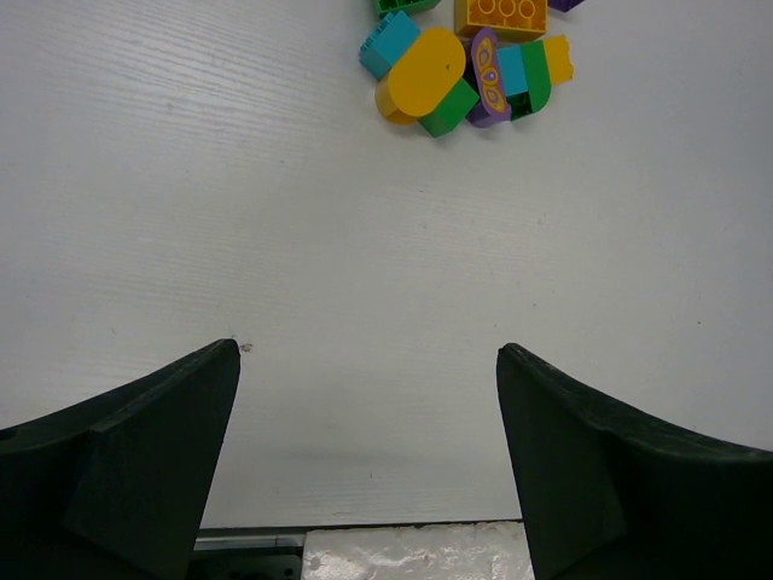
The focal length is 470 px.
Query: After a 100 millimeters push forward along its pointing axis, is the end effector still shy of the green brick located at (441, 121)? Format: JSON
Result: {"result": true}
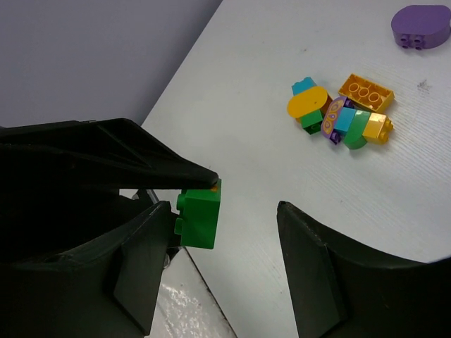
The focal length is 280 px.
Query: After a 130 millimeters push forward along its pointing axis, is the end effector still shy of the green curved brick located at (354, 140)? Format: JSON
Result: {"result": true}
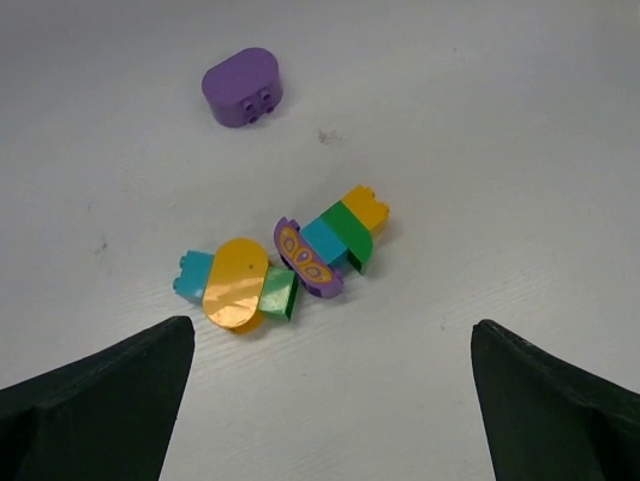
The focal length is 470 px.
Query: After a 70 millimeters push forward along its pointing axis, is the end effector still shy of the green curved brick located at (339, 215)? Format: JSON
Result: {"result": true}
